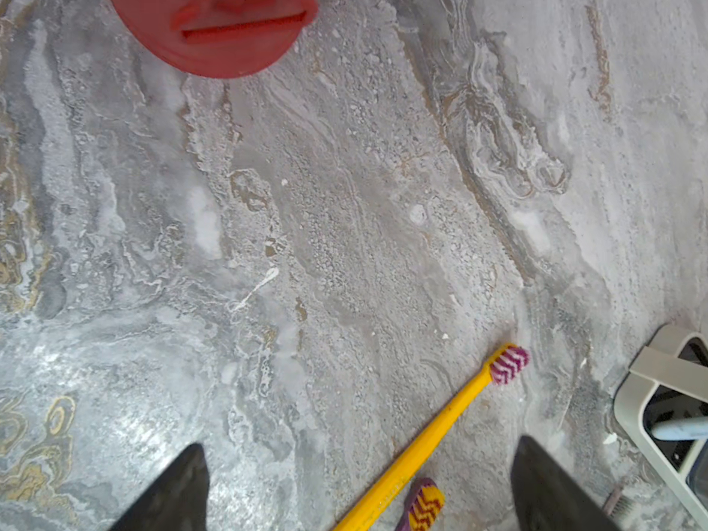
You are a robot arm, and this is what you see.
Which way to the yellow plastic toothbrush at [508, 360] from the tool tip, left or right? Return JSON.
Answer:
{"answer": "right"}
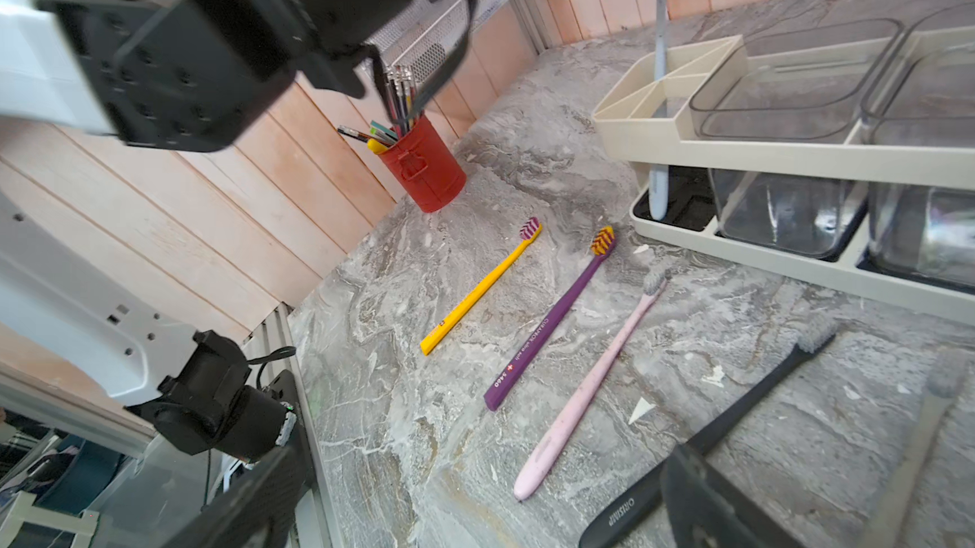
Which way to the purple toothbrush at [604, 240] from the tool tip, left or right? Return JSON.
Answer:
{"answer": "right"}
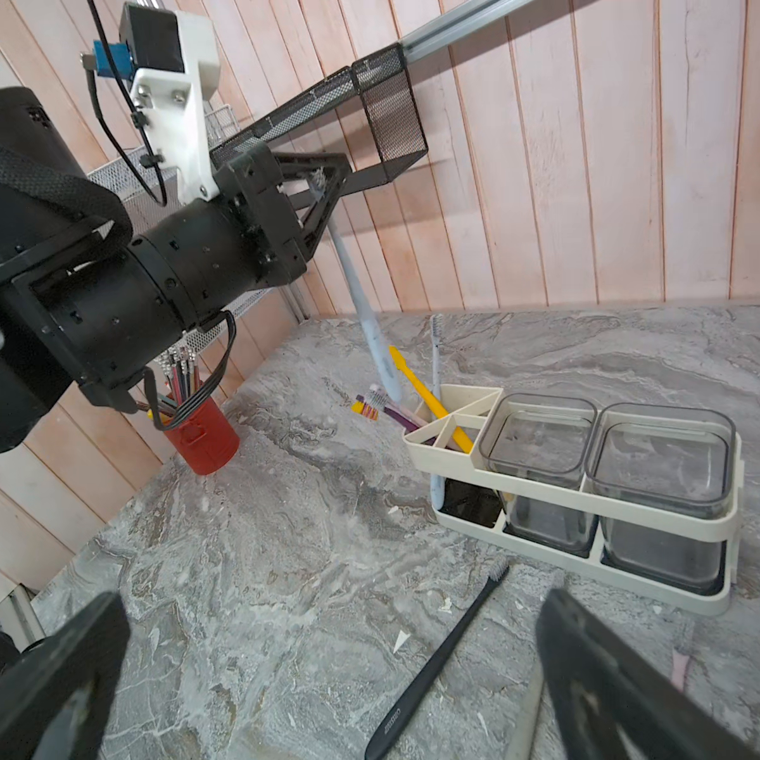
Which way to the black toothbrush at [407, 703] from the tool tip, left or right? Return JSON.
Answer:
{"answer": "right"}
